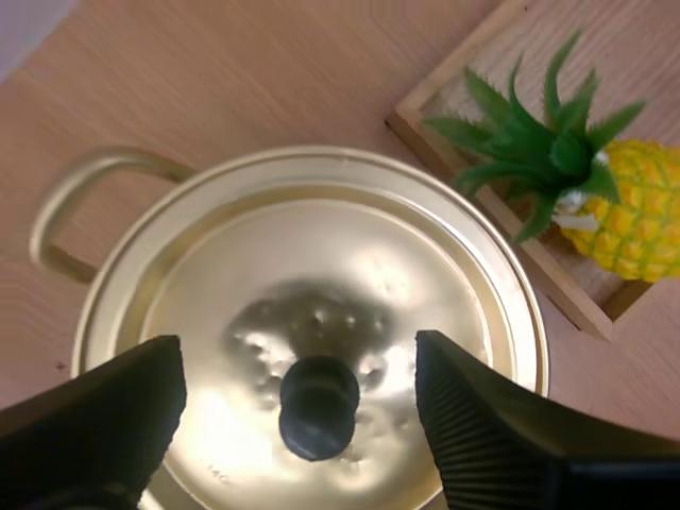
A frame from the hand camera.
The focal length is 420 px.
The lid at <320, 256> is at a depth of 14.8 centimeters.
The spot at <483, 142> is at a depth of 16.4 centimeters.
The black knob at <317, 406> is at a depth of 12.2 centimeters.
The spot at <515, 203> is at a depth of 21.2 centimeters.
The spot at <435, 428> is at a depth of 10.4 centimeters.
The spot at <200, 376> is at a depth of 14.9 centimeters.
